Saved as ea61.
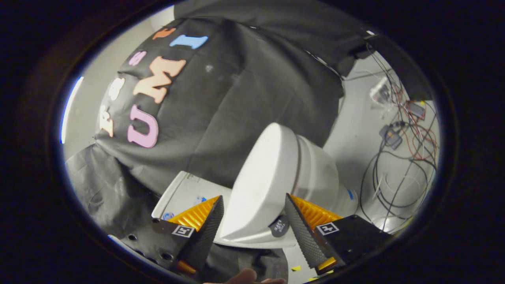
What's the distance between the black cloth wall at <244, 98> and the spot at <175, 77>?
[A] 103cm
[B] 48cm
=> B
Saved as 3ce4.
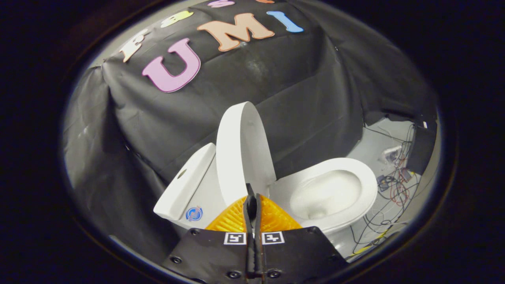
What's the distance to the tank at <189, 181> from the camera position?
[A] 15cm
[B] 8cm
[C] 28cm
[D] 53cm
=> C
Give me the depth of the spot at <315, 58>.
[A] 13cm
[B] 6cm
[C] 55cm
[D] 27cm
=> C
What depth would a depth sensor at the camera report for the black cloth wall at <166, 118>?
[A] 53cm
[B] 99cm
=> A
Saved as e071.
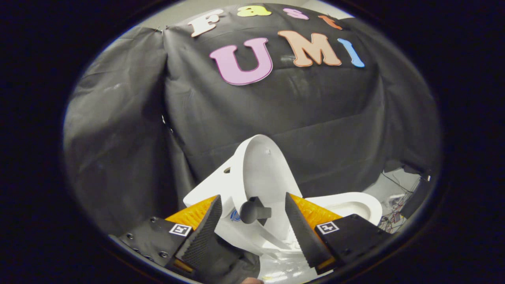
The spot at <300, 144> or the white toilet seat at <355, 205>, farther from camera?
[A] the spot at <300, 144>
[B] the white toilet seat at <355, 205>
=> A
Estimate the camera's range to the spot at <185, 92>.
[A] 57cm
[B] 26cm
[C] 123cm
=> A
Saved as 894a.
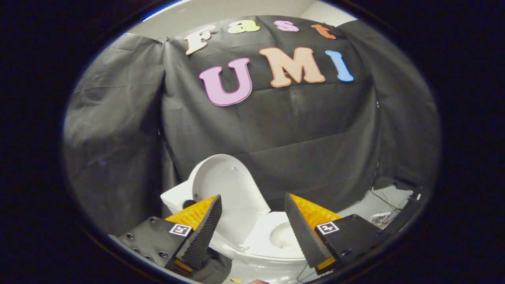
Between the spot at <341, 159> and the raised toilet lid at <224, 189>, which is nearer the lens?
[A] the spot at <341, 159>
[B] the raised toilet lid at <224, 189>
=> B
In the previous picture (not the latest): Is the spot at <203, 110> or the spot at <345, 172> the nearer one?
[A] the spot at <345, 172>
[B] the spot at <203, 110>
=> B
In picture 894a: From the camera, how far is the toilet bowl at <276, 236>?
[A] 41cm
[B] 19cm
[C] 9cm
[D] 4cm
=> A
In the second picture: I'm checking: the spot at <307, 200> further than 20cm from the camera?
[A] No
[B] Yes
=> B
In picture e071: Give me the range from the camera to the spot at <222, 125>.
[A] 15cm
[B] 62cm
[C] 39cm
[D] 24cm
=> B
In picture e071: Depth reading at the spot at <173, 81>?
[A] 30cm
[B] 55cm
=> B
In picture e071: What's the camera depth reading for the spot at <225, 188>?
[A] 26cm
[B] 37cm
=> A
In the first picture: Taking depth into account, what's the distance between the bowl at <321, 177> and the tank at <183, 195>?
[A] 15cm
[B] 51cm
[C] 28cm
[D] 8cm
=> B
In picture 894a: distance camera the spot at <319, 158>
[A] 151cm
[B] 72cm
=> B
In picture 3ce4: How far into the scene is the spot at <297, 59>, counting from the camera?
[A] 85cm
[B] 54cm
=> B
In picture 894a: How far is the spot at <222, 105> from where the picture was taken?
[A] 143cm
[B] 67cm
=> B
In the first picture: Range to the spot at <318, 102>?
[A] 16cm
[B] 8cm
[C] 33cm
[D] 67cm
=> D
